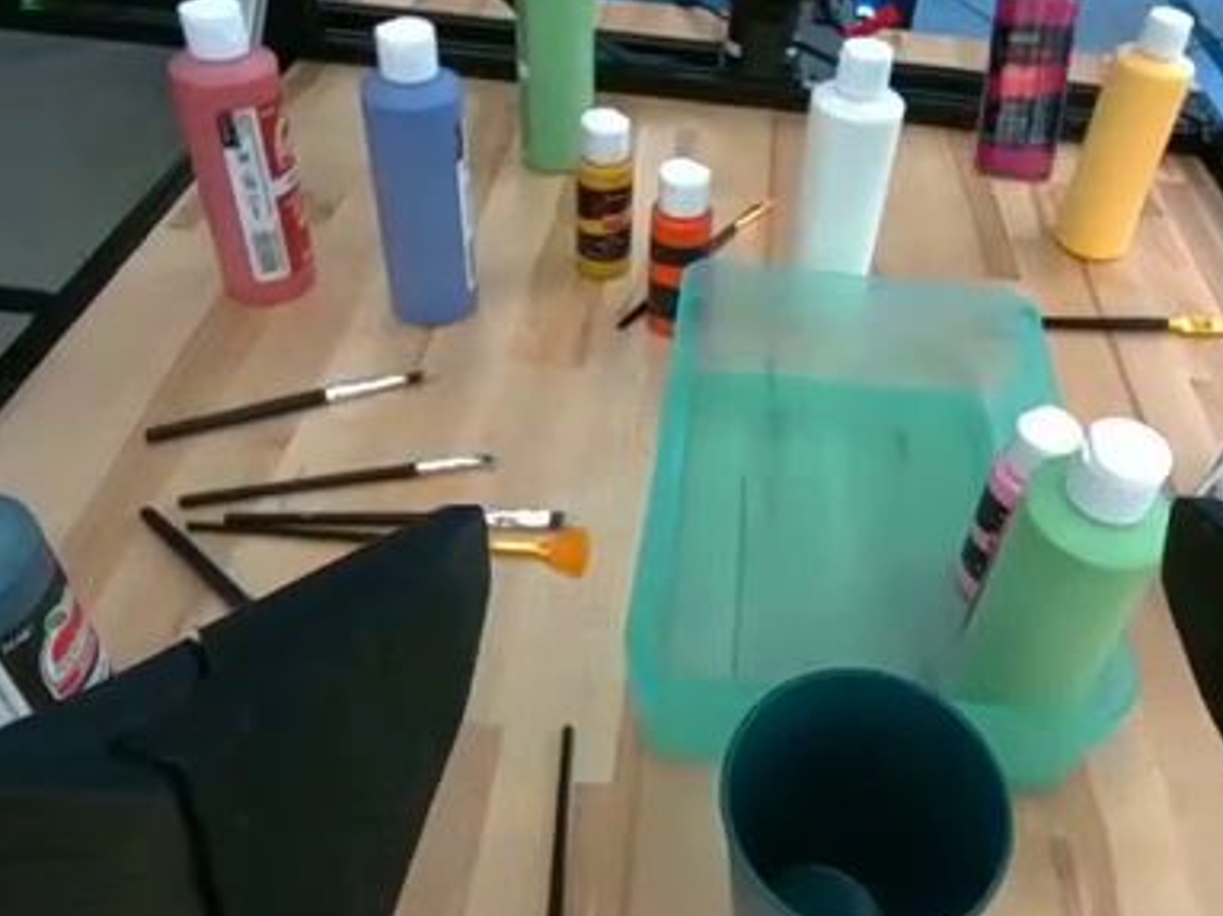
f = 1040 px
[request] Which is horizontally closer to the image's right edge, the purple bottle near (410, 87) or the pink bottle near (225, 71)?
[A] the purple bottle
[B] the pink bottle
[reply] A
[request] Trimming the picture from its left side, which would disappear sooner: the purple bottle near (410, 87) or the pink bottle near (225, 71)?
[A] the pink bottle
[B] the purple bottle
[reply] A
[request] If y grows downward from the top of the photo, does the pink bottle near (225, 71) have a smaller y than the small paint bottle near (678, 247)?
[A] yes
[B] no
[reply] A
